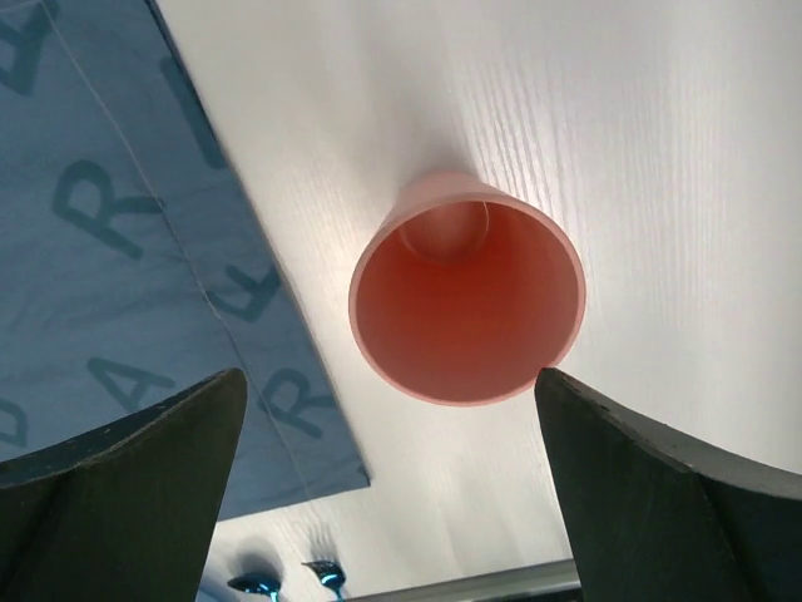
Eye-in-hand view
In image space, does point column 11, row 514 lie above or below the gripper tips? below
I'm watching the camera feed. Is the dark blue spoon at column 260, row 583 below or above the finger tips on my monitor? below
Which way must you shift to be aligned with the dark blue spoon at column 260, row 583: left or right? left
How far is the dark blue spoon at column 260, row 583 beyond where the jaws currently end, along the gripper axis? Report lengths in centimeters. 0.6
